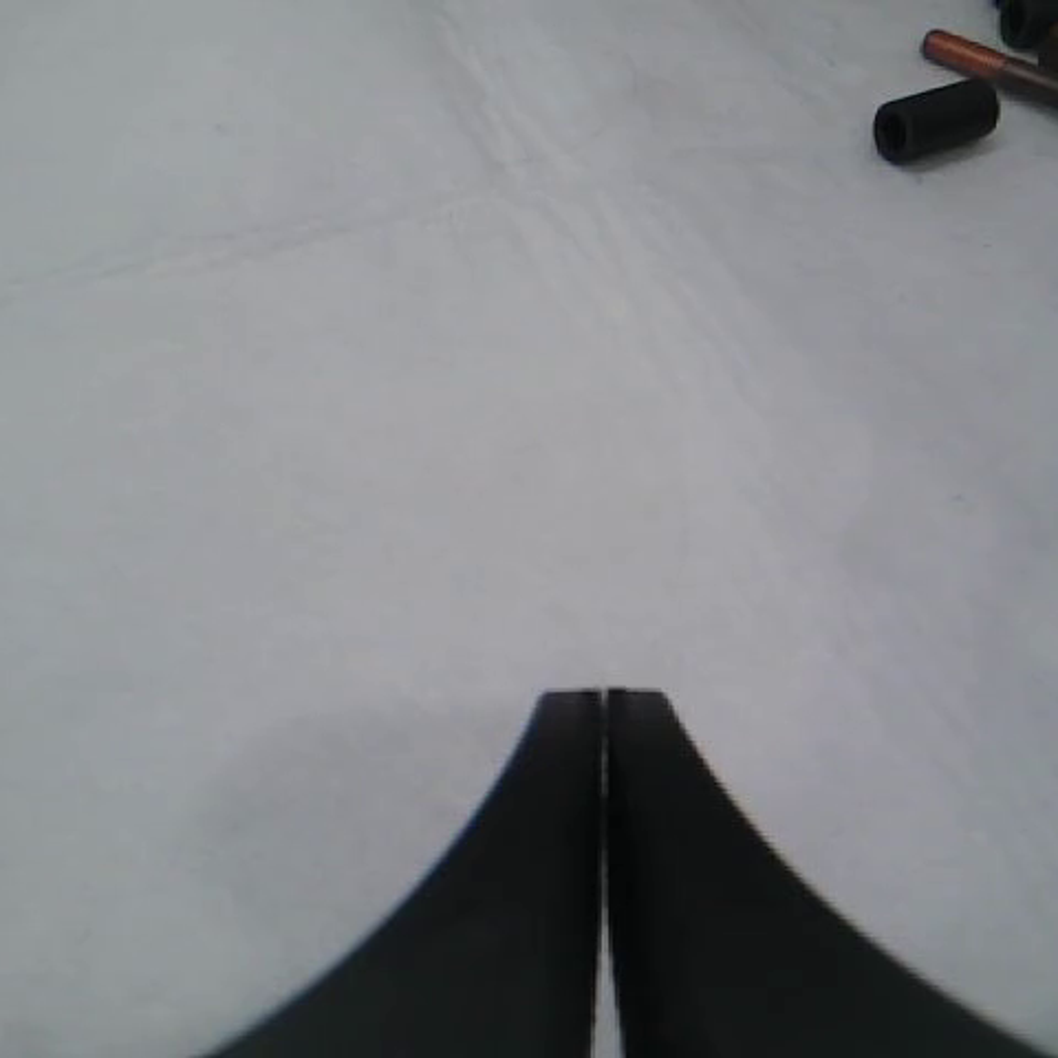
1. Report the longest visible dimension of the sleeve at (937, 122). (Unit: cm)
3.9 cm.
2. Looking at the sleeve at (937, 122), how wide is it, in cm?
1.9 cm.
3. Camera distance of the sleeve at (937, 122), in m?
0.330 m.
